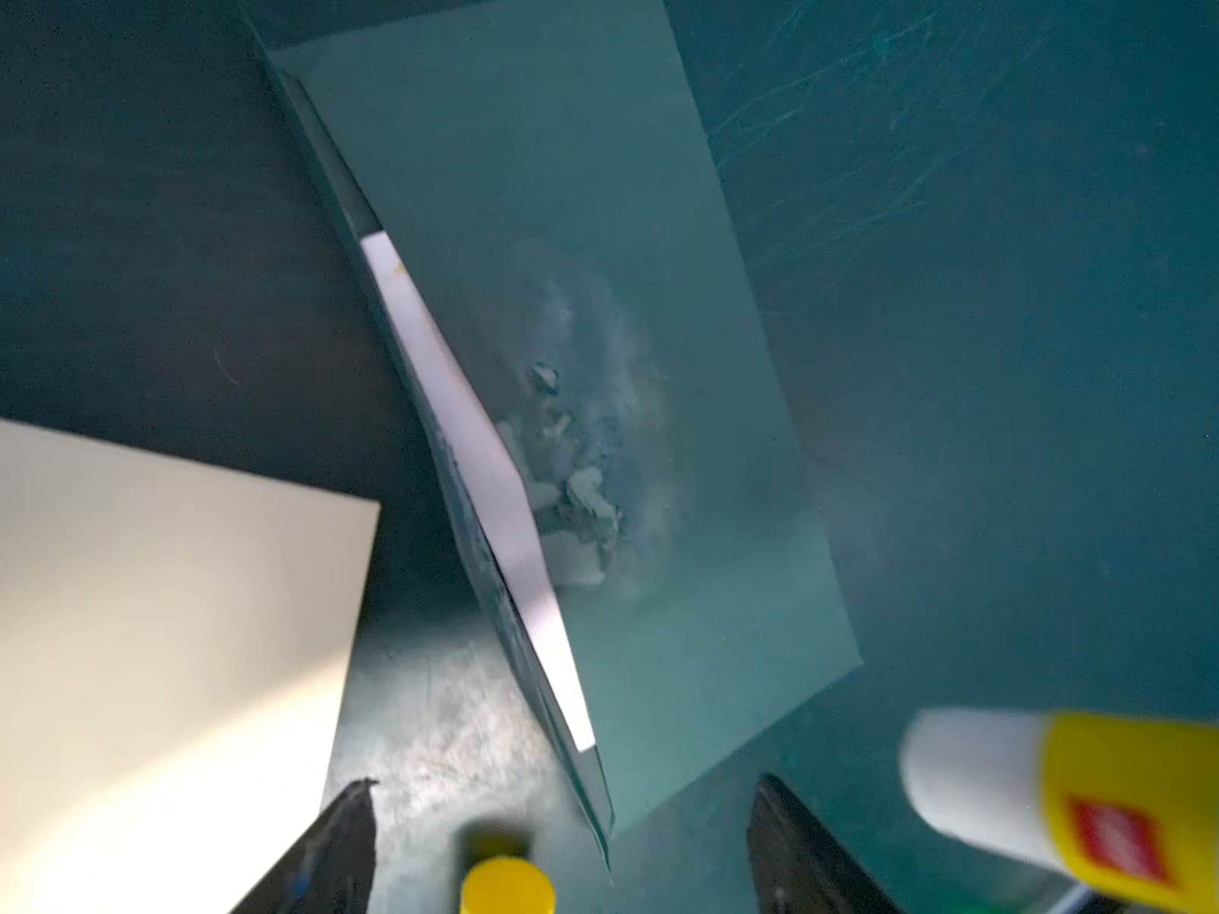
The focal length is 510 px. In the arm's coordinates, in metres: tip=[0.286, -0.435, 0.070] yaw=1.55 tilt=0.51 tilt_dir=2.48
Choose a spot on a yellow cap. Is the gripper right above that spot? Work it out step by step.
Yellow cap: at (503, 886)
Where the gripper would land: (503, 657)
Gap right in the image ≈ -0.002 m
Gap up in the image ≈ -0.062 m
Image right, in the arm's axes = (cos(yaw), sin(yaw)) = (cos(1.55), sin(1.55)) = (0.021, 1.000)
Image up, in the arm's axes = (-sin(yaw), cos(yaw)) = (-1.000, 0.021)
Move = gap right × image right + gap up × image up = -0.002 × (0.021, 1.000) + (-0.062) × (-1.000, 0.021) = (0.062, -0.003) m
New position = tip + move = (0.286, -0.435) + (0.062, -0.003) = (0.348, -0.438) m
Length of the move = √(0.062² + (-0.003)²) = 0.062 m
Lined up (within 0.02 m)? 0.062 ≥ 0.02, so no
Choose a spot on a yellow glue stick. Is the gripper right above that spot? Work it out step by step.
Yellow glue stick: at (1128, 794)
Where the gripper would land: (503, 657)
Gap right in the image ≈ 0.083 m
Gap up in the image ≈ 0.005 m, after correcting for the viewing angle (in raw pixels, the point is below the landing spot)
Image right, in the arm's axes = (cos(yaw), sin(yaw)) = (cos(1.55), sin(1.55)) = (0.021, 1.000)
Image up, in the arm's axes = (-sin(yaw), cos(yaw)) = (-1.000, 0.021)
Move = gap right × image right + gap up × image up = 0.083 × (0.021, 1.000) + 0.005 × (-1.000, 0.021) = (-0.003, 0.083) m
New position = tip + move = (0.286, -0.435) + (-0.003, 0.083) = (0.283, -0.352) m
Length of the move = √((-0.003)² + 0.083²) = 0.083 m
Lined up (within 0.02 m)? 0.083 ≥ 0.02, so no
